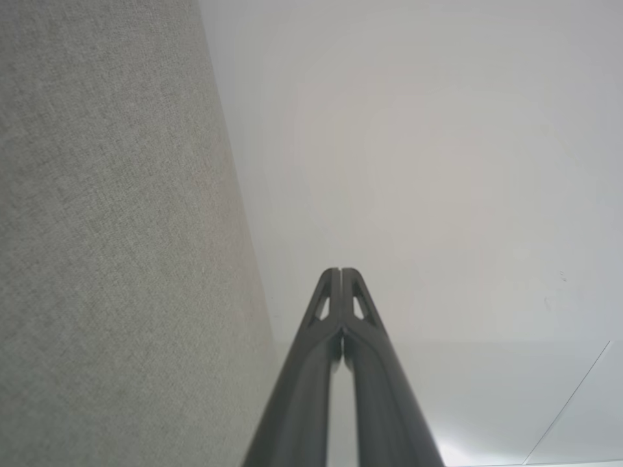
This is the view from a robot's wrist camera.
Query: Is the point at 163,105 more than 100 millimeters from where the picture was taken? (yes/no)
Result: Yes
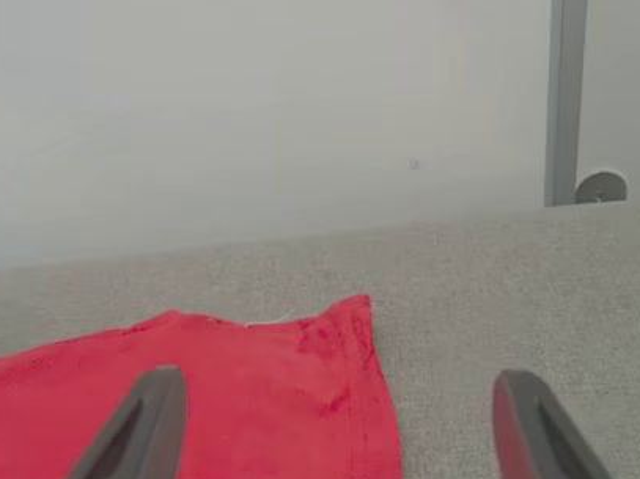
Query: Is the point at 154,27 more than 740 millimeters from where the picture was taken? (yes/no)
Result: No
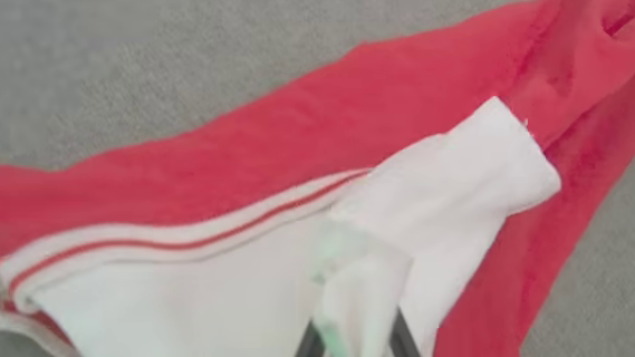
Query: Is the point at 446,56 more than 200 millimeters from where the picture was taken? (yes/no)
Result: Yes
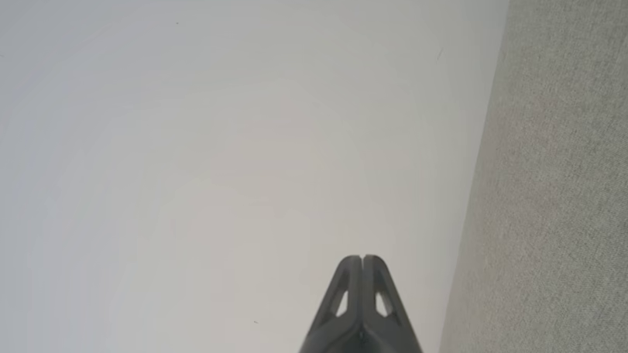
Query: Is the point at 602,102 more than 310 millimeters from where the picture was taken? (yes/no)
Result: No
